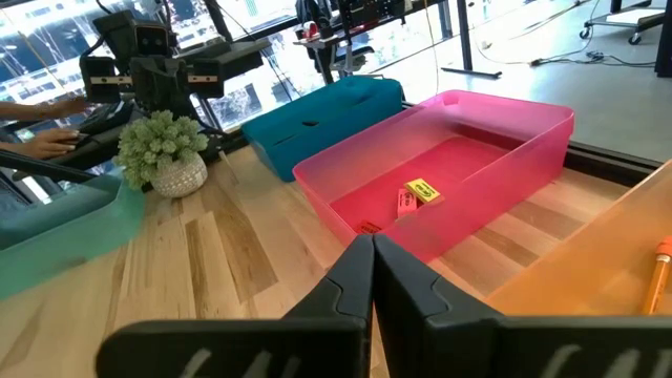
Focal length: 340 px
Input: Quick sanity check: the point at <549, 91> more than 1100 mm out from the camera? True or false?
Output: True
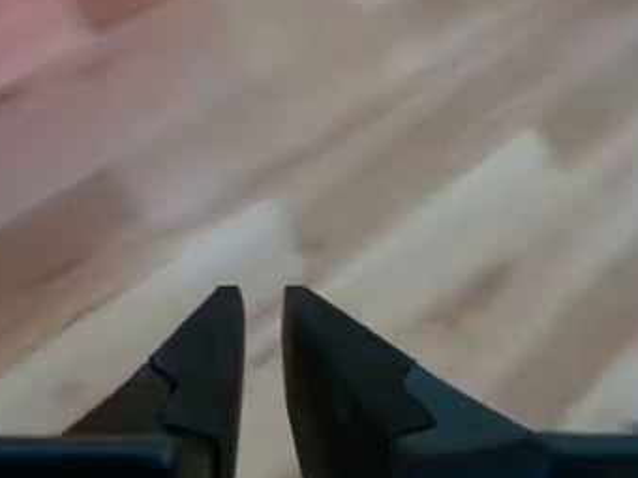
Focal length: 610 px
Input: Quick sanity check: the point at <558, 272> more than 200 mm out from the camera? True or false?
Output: True
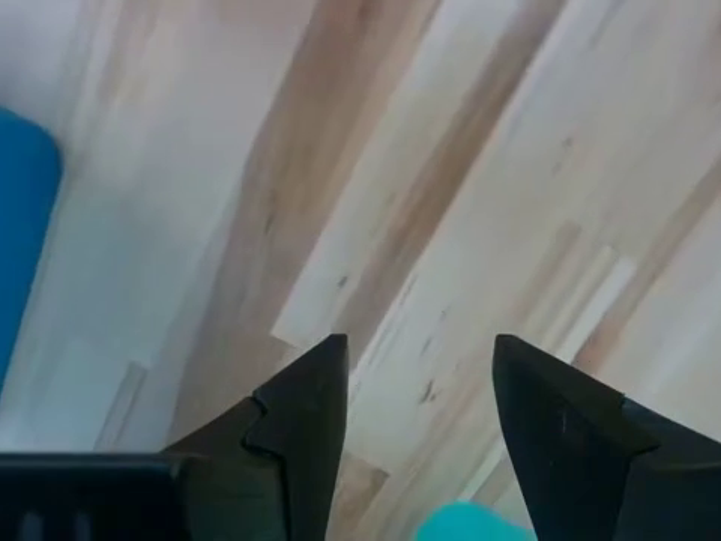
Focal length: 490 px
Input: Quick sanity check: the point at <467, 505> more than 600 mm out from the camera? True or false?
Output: False
